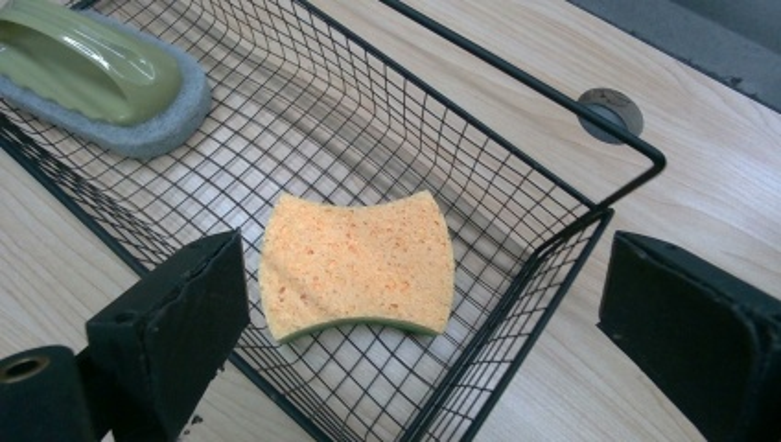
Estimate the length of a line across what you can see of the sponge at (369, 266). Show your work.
True size ~ 9.9 cm
Opposite edges: (260, 268), (453, 265)
Apparent size = sqrt((453 - 260)**2 + (268 - 265)**2) = 193 px
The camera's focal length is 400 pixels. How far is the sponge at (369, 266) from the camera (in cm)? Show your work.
Depth = focal length * true size / apparent size = 400 * 9.9 / 193 = 20.5 cm
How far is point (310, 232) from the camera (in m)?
0.211
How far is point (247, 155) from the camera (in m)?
0.258
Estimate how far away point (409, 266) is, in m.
0.207
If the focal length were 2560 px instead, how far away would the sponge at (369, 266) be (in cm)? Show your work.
Depth = focal length * true size / apparent size = 2560 * 9.9 / 193 = 131.3 cm
